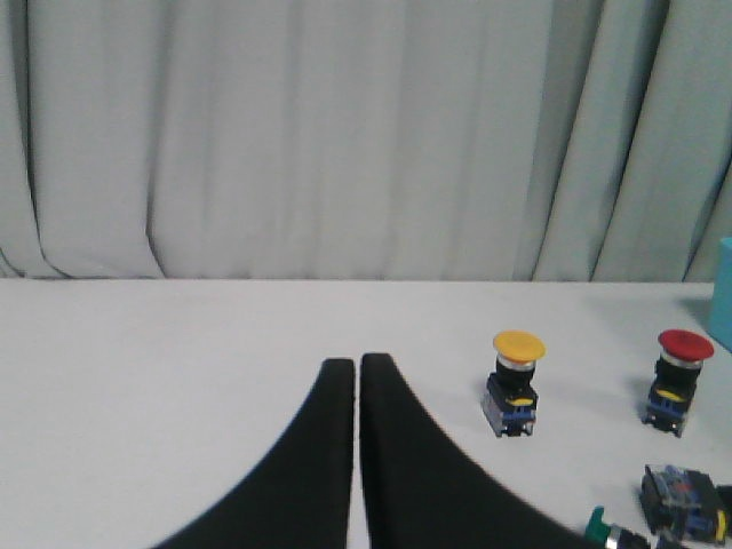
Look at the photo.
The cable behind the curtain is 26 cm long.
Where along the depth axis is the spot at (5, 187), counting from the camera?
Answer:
58.6 cm
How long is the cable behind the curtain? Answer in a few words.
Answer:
26 cm
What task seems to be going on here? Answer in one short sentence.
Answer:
A gripper seems to be getting ready to pick up one of the push buttons on the table.
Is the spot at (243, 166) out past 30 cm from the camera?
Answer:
yes
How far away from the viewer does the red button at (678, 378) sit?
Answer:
44.8 cm
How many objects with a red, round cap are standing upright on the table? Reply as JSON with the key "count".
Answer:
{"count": 1}
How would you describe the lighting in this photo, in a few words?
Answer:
Soft, even and fairly bright
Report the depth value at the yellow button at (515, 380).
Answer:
43.3 cm
